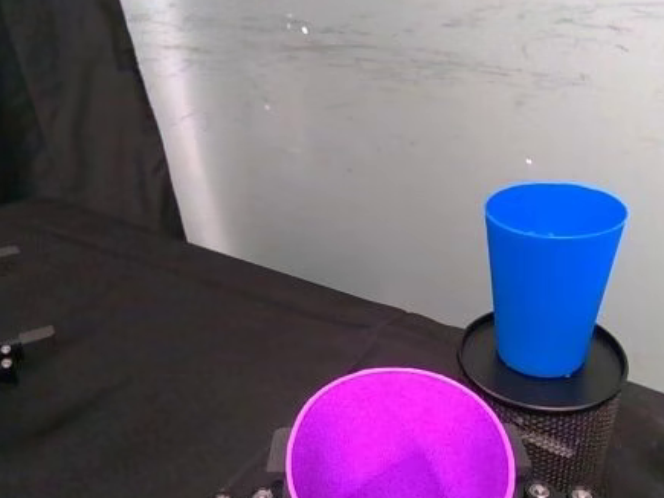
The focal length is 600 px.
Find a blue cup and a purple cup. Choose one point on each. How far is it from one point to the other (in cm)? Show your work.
Blue cup: at (544, 309), depth ≈ 26.9 cm
Purple cup: at (399, 462), depth ≈ 16.7 cm
Offset in the image plane ≈ 8.0 cm
Depth offset = 26.9 − 16.7 = 10.2 cm
Distance = √(offset in the image plane² + depth offset²) = √(8.0² + 10.2²) = 13.0 cm
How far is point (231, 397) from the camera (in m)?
0.437
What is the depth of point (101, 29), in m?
0.845
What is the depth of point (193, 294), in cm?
56.3
